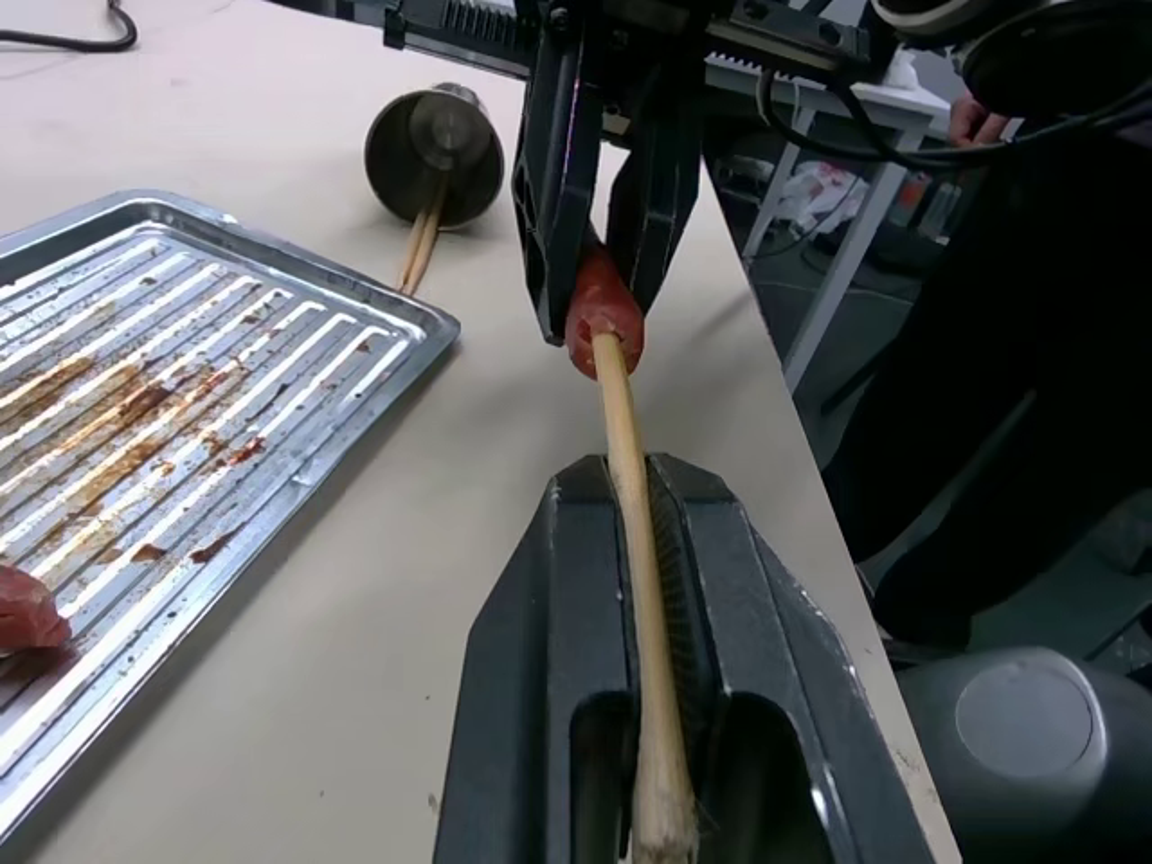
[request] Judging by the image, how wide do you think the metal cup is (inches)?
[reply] 2.4 inches
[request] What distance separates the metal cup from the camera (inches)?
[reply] 12.5 inches
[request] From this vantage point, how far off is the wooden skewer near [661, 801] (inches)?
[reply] 2.5 inches
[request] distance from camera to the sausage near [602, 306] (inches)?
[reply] 5.4 inches
